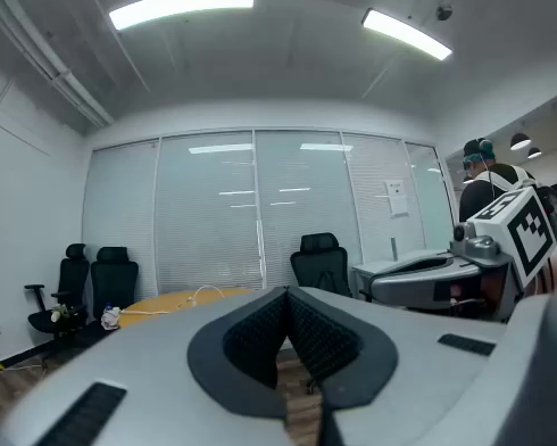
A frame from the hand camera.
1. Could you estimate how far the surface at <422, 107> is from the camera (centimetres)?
207.2
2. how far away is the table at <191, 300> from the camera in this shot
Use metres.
1.156
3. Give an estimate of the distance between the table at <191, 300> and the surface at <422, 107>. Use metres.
4.229
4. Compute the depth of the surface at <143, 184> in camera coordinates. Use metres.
1.511
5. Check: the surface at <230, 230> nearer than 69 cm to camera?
no
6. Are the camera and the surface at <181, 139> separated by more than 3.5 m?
no
